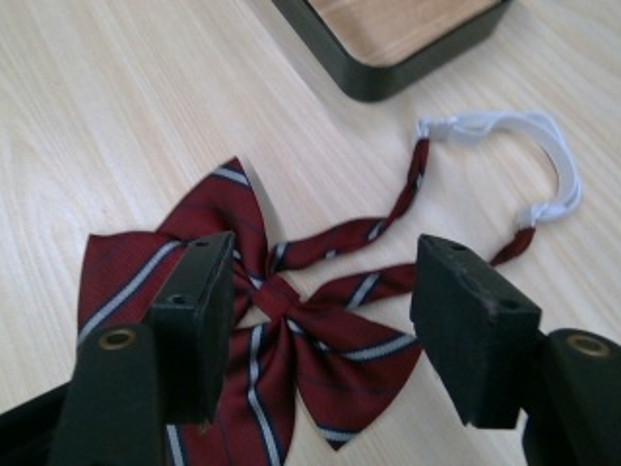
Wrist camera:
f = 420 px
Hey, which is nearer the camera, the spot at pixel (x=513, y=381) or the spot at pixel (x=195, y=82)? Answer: The spot at pixel (x=513, y=381).
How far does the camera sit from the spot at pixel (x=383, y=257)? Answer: Around 20 cm.
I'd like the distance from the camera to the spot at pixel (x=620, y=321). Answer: Around 19 cm.
